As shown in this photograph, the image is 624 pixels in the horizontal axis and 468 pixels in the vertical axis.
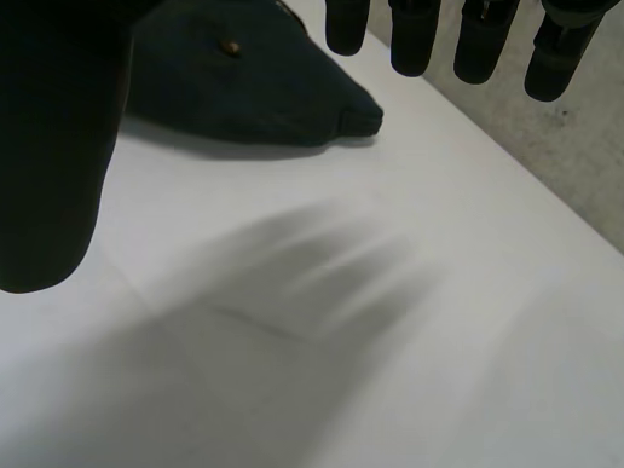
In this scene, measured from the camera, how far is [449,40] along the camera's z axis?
0.623 meters

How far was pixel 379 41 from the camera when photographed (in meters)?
0.674

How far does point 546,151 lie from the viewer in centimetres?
58.5

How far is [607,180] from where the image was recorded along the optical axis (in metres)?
0.552

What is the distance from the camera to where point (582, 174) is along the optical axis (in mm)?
567

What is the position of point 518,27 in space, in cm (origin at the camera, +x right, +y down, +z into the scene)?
(24.9, -25.0, 57.0)

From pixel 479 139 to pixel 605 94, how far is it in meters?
0.144

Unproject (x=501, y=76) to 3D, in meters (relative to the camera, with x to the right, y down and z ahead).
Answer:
(0.238, -0.198, 0.595)

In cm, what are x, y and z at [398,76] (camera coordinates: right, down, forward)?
(11.2, -20.3, 61.6)

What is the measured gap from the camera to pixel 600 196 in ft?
1.838

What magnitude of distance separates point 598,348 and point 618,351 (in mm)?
30

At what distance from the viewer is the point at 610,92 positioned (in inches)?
20.87

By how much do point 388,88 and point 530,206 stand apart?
0.213 meters

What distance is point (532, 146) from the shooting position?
0.592 metres

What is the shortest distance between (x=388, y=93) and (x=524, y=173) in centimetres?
19.7

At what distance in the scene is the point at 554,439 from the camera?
0.832 ft
